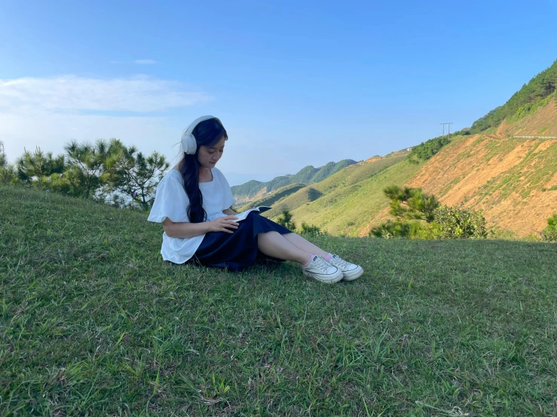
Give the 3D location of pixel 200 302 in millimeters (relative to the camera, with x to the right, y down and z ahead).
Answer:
(-436, 532, 2043)

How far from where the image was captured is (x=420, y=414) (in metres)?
1.26

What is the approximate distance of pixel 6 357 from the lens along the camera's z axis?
139cm

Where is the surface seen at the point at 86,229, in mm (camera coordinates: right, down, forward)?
(-1778, 199, 3363)

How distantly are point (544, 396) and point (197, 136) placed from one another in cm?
225

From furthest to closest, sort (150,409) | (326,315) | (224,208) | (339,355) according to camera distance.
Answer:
(224,208) > (326,315) > (339,355) > (150,409)

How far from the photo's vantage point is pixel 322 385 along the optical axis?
1405 millimetres

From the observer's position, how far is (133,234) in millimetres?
3518

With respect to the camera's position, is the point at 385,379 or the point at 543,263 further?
the point at 543,263

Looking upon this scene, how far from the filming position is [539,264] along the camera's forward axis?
3799 millimetres

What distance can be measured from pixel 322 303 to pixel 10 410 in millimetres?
1486

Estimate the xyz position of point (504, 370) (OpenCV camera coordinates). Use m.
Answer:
(0.95, 0.68, 1.52)

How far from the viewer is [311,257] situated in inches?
98.5

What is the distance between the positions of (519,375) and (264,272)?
1.60 meters

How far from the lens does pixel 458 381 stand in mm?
1453

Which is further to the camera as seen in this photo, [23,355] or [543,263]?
[543,263]

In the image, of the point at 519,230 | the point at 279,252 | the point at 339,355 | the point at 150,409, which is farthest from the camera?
the point at 519,230

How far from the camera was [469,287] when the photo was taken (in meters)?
2.69

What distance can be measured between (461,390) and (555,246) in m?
5.20

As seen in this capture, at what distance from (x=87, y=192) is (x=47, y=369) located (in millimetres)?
9105

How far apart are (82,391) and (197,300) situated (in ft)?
2.71

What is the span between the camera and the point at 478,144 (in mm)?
40625

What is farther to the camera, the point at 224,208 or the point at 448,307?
the point at 224,208
